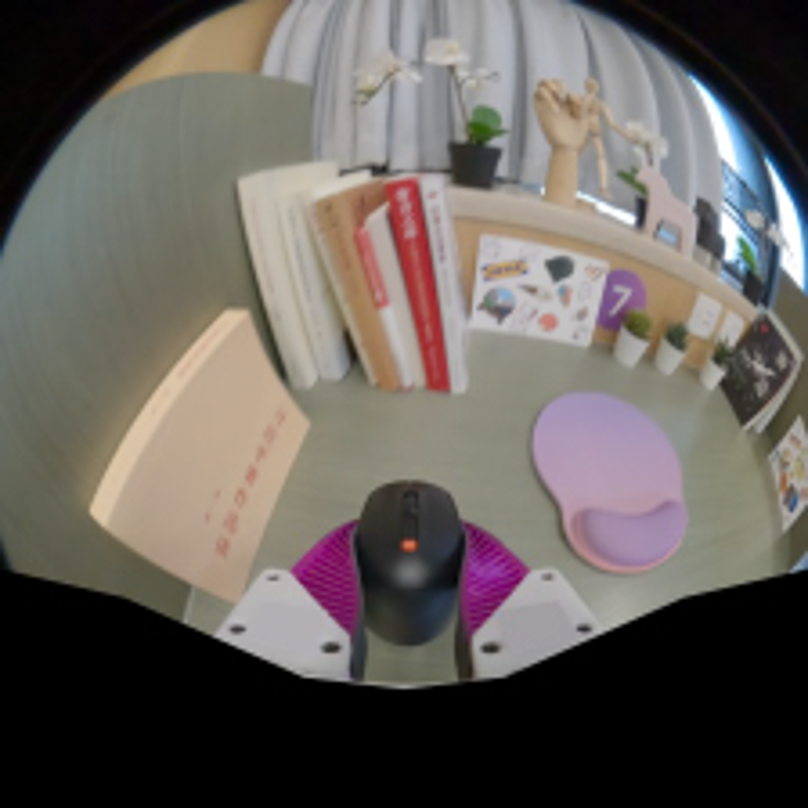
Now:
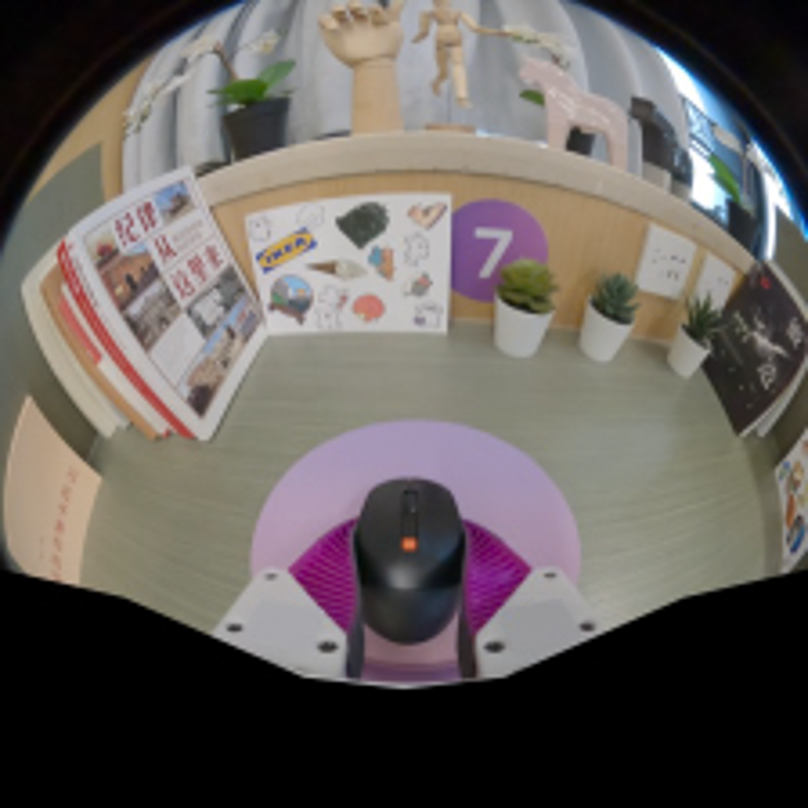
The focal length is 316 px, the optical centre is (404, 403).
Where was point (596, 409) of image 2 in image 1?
[669, 399]
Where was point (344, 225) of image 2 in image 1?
[548, 266]
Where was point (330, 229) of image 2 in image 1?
[539, 265]
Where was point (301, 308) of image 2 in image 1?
[503, 313]
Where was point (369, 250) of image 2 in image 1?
[558, 286]
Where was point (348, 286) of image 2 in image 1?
[539, 305]
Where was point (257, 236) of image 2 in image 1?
[487, 253]
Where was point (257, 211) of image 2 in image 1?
[492, 234]
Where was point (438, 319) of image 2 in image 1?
[585, 337]
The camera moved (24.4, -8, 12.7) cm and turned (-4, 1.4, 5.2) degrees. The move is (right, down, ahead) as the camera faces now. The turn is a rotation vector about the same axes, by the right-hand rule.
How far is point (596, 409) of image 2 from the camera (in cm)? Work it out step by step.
In image 1: (669, 399)
Lens distortion: too large to triangulate
Depth ≈ 26.6 cm
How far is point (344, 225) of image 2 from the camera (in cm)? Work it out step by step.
In image 1: (548, 266)
Lens distortion: too large to triangulate
Depth ≈ 26.9 cm
